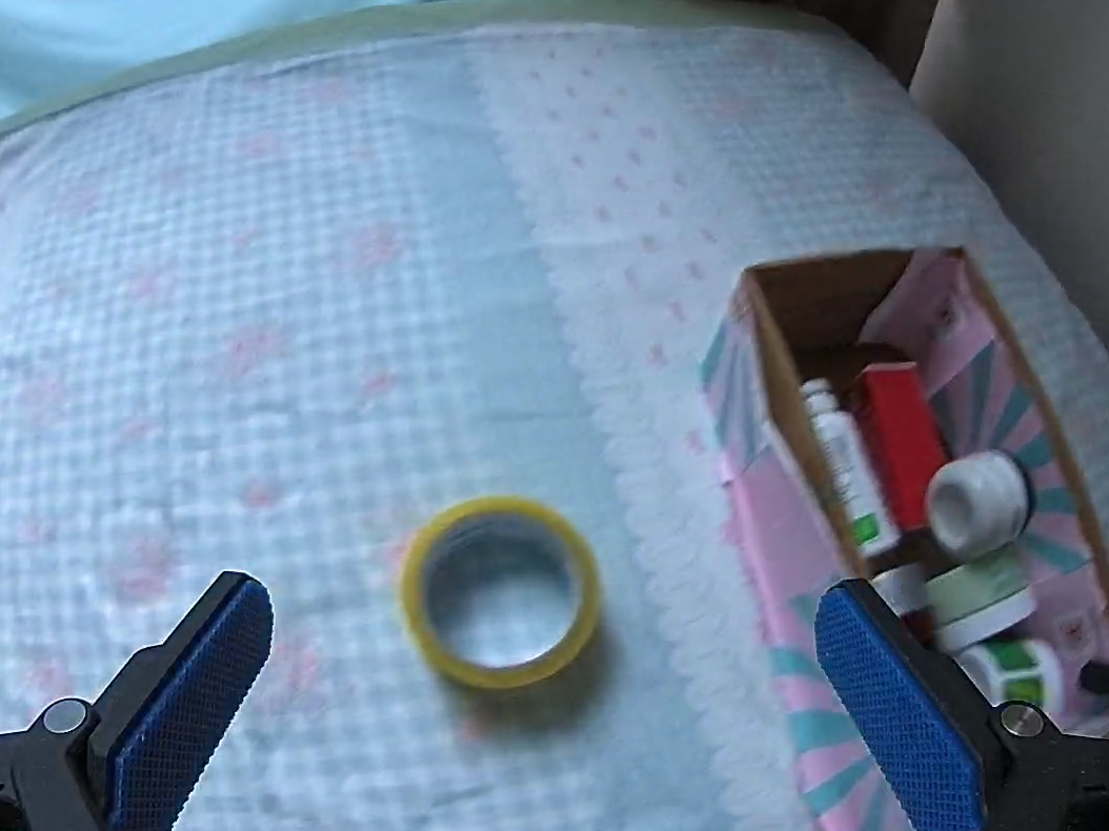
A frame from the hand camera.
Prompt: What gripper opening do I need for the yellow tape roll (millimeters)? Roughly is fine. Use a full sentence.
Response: The width across the yellow tape roll works out to 93 mm.

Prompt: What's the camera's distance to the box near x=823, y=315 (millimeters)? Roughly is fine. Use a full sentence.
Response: The box near x=823, y=315 lies at roughly 366 mm from the camera.

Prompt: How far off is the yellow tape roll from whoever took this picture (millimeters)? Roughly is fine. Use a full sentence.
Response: Seen from the camera, the yellow tape roll lies at a depth of 337 mm.

